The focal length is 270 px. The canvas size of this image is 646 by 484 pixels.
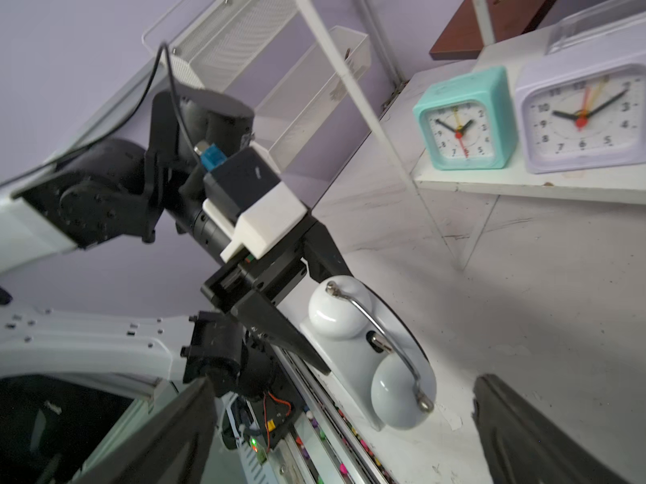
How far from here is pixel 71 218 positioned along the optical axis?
223mm

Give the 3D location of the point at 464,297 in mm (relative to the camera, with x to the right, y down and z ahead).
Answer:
(179, 64, 329)

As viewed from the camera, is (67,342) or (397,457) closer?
(397,457)

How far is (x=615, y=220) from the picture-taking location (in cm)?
26.8

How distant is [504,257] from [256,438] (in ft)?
1.348

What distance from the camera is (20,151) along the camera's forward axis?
18.68 inches

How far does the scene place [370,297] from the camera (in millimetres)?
157

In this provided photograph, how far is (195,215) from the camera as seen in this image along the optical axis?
0.779ft

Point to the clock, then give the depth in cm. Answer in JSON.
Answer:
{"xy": [362, 347], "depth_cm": 15.0}

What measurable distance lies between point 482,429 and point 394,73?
890 mm

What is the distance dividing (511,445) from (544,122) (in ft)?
0.550

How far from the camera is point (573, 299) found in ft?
0.843

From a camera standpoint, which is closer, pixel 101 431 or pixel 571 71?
pixel 571 71

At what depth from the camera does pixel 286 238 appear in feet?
0.701

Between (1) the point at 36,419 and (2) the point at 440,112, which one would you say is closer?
(2) the point at 440,112

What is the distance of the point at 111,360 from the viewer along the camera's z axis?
1.131 feet

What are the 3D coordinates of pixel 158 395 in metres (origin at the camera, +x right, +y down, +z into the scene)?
(-0.373, 0.327, 0.659)

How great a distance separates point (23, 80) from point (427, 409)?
68.0 centimetres
